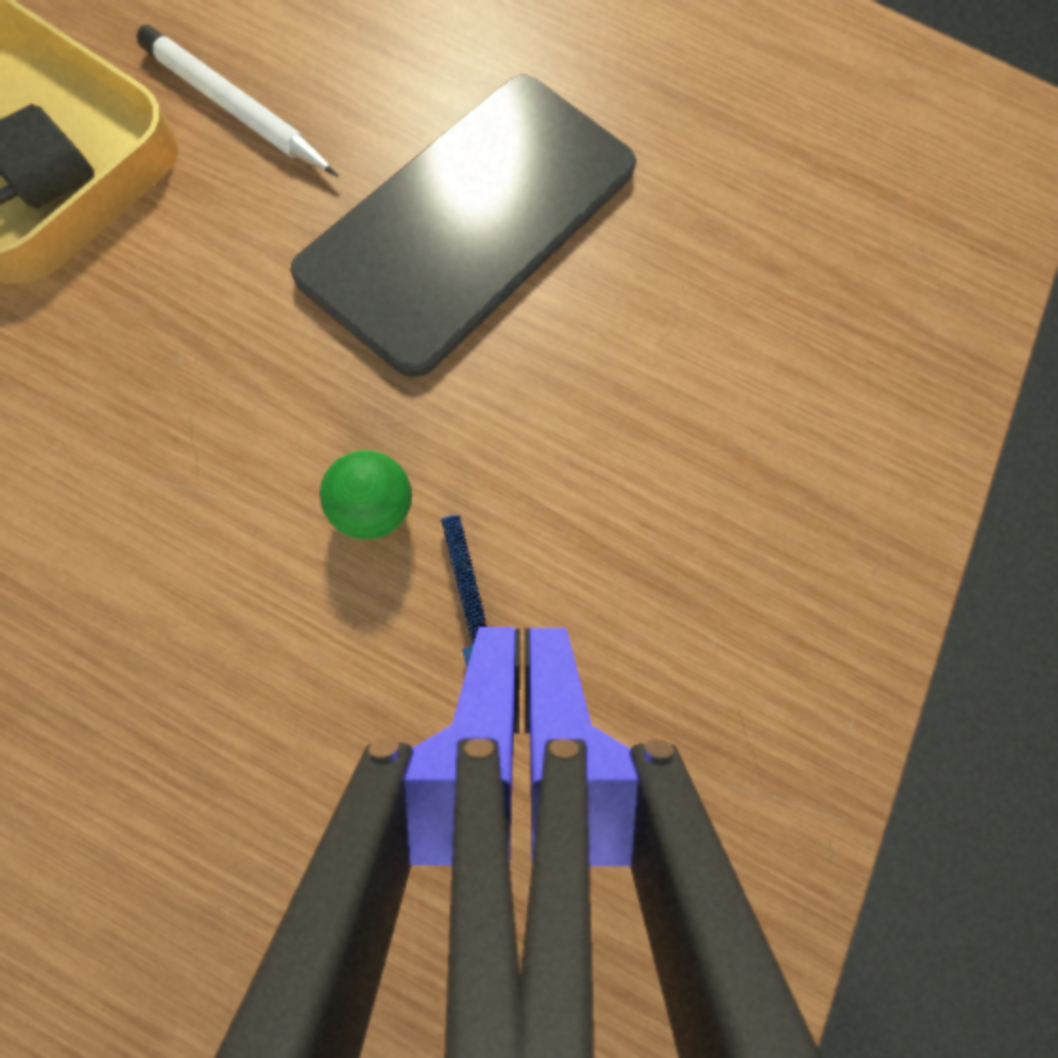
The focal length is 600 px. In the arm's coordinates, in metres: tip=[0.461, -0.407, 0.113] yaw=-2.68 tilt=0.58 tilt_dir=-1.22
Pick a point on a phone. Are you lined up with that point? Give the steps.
Phone: at (463, 225)
Spot straight below the gripper: (506, 669)
Error right in the picture: about -0.021 m
Error up in the picture: about 0.182 m
Picture right, in the arm's axes = (cos(yaw), sin(yaw)) = (cos(-2.68), sin(-2.68)) = (-0.895, -0.445)
Picture up, in the arm's axes = (-sin(yaw), cos(yaw)) = (0.445, -0.895)
Move = error right * picture right + error up * picture up = -0.021 * (-0.895, -0.445) + 0.182 * (0.445, -0.895) = (0.100, -0.154) m
Target = tip + move = (0.461, -0.407) + (0.100, -0.154) = (0.561, -0.561) m
Distance to move = sqrt(0.100^2 + (-0.154)^2) = 0.184 m
Lined up (within 0.02 m)? 0.184 >= 0.02, so no
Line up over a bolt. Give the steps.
Bolt: at (463, 579)
Spot straight below the gripper: (506, 669)
Error right in the picture: about -0.016 m
Error up in the picture: about 0.030 m
Picture right, in the arm's axes = (cos(yaw), sin(yaw)) = (cos(-2.68), sin(-2.68)) = (-0.895, -0.445)
Picture up, in the arm's axes = (-sin(yaw), cos(yaw)) = (0.445, -0.895)
Move = error right * picture right + error up * picture up = -0.016 * (-0.895, -0.445) + 0.030 * (0.445, -0.895) = (0.028, -0.020) m
Target = tip + move = (0.461, -0.407) + (0.028, -0.020) = (0.489, -0.427) m
Distance to move = sqrt(0.028^2 + (-0.020)^2) = 0.034 m
Lined up before the move (within 0.02 m)? 0.034 >= 0.02, so no
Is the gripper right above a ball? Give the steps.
Ball: at (365, 494)
Spot straight below the gripper: (506, 669)
Error right in the picture: about -0.048 m
Error up in the picture: about 0.054 m
Picture right, in the arm's axes = (cos(yaw), sin(yaw)) = (cos(-2.68), sin(-2.68)) = (-0.895, -0.445)
Picture up, in the arm's axes = (-sin(yaw), cos(yaw)) = (0.445, -0.895)
Move = error right * picture right + error up * picture up = -0.048 * (-0.895, -0.445) + 0.054 * (0.445, -0.895) = (0.067, -0.027) m
Target = tip + move = (0.461, -0.407) + (0.067, -0.027) = (0.528, -0.434) m
Distance to move = sqrt(0.067^2 + (-0.027)^2) = 0.072 m
Lined up (within 0.02 m)? 0.072 >= 0.02, so no
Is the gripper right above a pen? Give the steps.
Pen: at (229, 97)
Spot straight below the gripper: (506, 669)
Error right in the picture: about -0.123 m
Error up in the picture: about 0.238 m
Picture right, in the arm's axes = (cos(yaw), sin(yaw)) = (cos(-2.68), sin(-2.68)) = (-0.895, -0.445)
Picture up, in the arm's axes = (-sin(yaw), cos(yaw)) = (0.445, -0.895)
Move = error right * picture right + error up * picture up = -0.123 * (-0.895, -0.445) + 0.238 * (0.445, -0.895) = (0.216, -0.158) m
Target = tip + move = (0.461, -0.407) + (0.216, -0.158) = (0.677, -0.565) m
Distance to move = sqrt(0.216^2 + (-0.158)^2) = 0.268 m
Lined up (within 0.02 m)? 0.268 >= 0.02, so no
